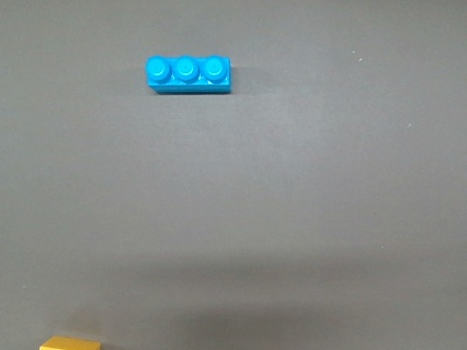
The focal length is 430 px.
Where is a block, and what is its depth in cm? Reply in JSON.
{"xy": [184, 74], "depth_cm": 47.0}
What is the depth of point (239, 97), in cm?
52.6
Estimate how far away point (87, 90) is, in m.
0.523
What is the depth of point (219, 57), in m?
0.472
